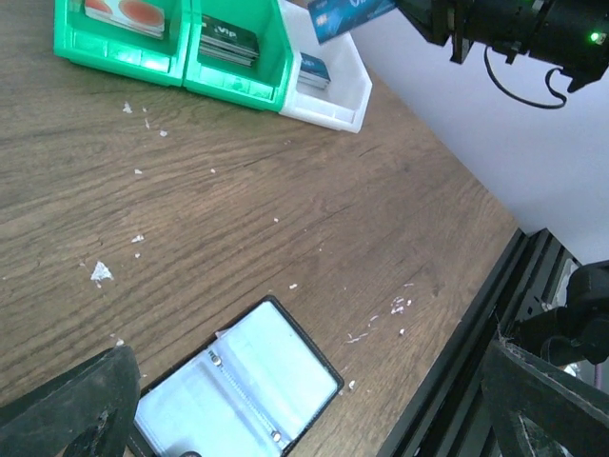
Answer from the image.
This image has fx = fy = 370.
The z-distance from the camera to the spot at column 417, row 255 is 48.1 cm.
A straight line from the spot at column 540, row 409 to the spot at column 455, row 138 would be 73.7 cm long.
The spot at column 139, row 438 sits 24.1 cm from the camera.
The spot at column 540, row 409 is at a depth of 7.2 cm.
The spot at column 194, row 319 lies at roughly 30.5 cm from the camera.
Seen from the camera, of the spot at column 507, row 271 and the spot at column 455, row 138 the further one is the spot at column 455, row 138.
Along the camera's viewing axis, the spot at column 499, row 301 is 50.9 cm out.
